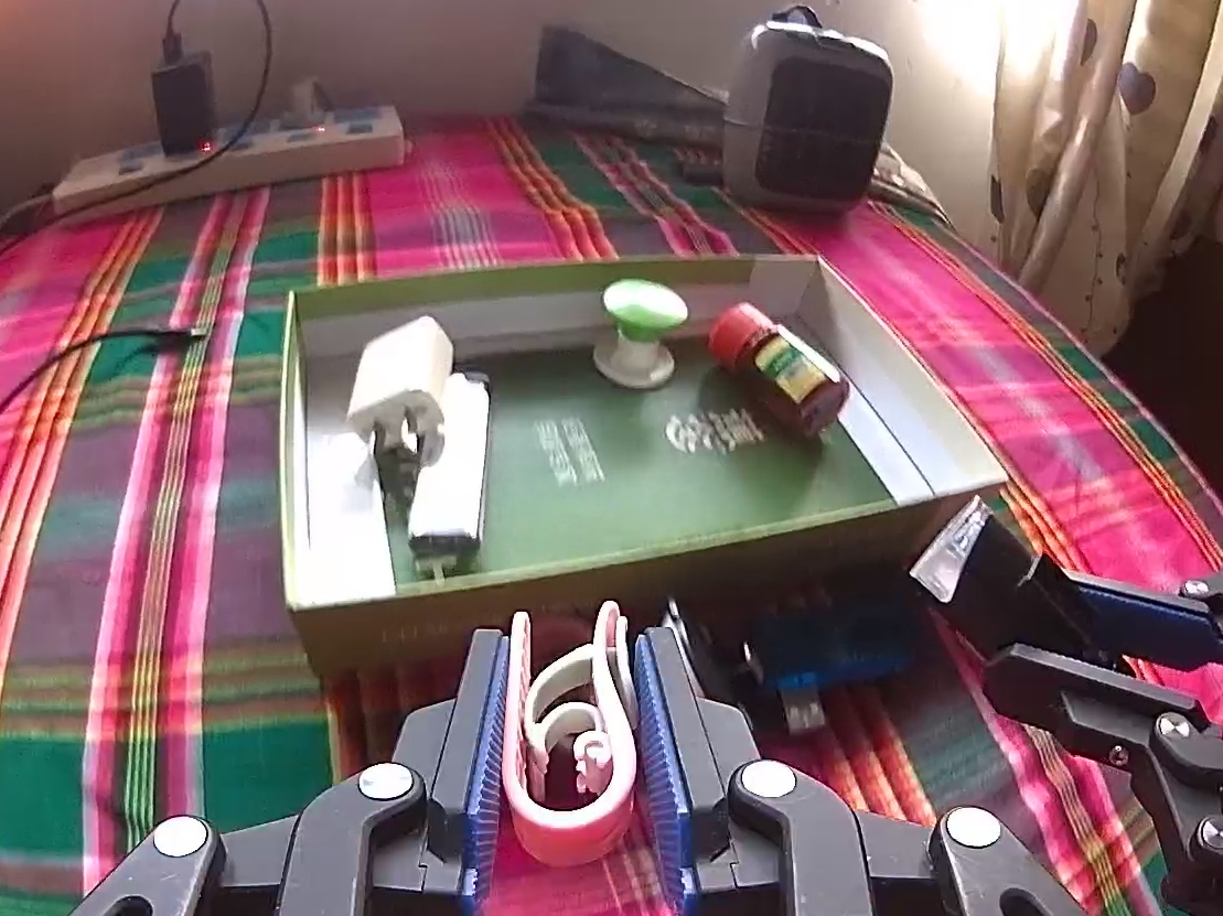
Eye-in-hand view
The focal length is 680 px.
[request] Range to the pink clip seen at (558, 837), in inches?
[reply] 3.9 inches
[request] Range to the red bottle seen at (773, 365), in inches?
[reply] 9.9 inches
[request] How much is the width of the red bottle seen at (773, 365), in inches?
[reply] 1.2 inches
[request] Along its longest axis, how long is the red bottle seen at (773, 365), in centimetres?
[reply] 6.3 centimetres
